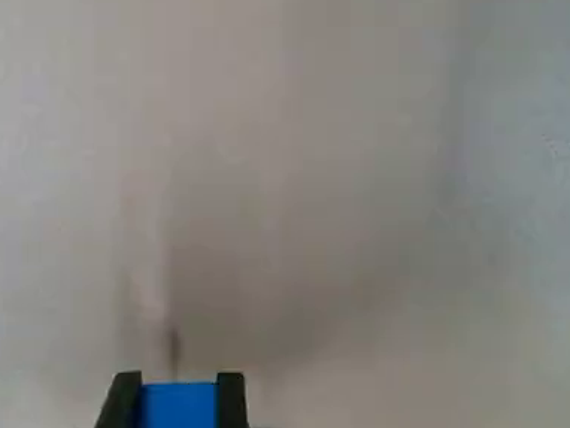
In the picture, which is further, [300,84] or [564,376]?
[564,376]

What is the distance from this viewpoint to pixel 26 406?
0.174 metres

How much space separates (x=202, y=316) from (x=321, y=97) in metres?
0.074

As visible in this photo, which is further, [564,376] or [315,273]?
[564,376]

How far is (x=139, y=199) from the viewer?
0.162 m

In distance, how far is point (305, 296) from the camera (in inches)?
6.97

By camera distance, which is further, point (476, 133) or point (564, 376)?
point (564, 376)

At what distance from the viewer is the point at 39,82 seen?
150 mm

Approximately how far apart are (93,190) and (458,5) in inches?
4.45

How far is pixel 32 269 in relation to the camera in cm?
16.3

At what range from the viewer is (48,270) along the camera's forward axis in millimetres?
164

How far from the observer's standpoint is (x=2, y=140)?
0.499 ft

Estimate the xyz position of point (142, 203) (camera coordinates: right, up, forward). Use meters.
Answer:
(-0.041, 0.003, 0.163)

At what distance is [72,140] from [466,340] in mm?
134

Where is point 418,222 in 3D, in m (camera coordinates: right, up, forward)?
(0.039, -0.002, 0.176)

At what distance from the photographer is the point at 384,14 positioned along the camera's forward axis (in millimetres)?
159

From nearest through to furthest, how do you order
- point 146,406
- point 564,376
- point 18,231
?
point 146,406 → point 18,231 → point 564,376

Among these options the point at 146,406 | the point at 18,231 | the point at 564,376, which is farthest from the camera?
the point at 564,376

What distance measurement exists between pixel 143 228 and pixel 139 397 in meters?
0.049

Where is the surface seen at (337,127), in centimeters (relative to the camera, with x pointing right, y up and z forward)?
(1.4, 2.4, 16.5)

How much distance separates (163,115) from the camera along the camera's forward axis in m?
0.157

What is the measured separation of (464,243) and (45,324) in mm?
128

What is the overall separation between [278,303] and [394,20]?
0.287 feet
